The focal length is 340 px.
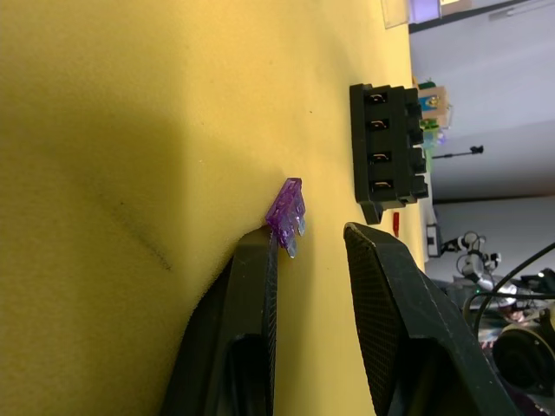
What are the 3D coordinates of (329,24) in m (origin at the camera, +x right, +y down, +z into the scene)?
(0.026, -0.091, 0.167)

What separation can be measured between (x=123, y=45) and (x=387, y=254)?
0.215ft

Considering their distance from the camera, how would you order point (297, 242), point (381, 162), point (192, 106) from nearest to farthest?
point (192, 106)
point (297, 242)
point (381, 162)

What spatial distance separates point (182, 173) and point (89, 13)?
0.032 meters

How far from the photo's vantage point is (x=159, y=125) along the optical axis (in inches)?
2.65

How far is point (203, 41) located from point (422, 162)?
0.143 metres

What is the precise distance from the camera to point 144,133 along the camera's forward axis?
0.064 metres

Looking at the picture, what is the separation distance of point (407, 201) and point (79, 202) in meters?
0.176

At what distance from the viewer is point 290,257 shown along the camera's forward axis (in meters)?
0.107

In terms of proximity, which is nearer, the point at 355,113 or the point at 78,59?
the point at 78,59

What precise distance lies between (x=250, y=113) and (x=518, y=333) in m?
0.363

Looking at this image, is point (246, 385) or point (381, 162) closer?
point (246, 385)

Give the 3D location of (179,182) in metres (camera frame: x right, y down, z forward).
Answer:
(-0.020, -0.005, 0.070)

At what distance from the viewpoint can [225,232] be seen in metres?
0.080

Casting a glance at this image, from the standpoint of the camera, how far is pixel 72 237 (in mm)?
53

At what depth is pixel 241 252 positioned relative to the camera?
2.97 inches

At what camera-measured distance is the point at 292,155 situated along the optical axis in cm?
11.6

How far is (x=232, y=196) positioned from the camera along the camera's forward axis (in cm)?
8.5

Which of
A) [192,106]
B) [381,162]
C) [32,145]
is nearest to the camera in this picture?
[32,145]

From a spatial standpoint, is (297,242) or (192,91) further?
(297,242)

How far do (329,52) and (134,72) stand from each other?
124mm

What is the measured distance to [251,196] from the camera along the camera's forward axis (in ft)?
0.303

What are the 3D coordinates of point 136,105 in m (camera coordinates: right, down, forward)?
(-0.026, -0.019, 0.063)
